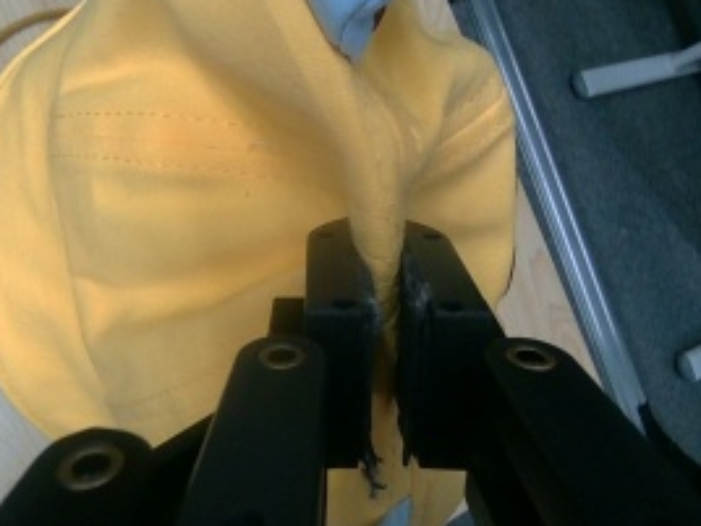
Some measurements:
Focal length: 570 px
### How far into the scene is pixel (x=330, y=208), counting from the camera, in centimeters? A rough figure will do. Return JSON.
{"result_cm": 12}

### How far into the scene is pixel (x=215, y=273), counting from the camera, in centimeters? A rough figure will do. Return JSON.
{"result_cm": 13}

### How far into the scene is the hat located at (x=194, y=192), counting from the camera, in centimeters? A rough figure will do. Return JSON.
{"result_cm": 13}

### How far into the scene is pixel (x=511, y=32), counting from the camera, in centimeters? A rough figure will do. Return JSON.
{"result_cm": 143}

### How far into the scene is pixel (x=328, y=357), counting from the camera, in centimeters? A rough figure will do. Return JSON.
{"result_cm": 8}

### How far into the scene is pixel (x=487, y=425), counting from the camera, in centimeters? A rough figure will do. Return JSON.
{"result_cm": 8}

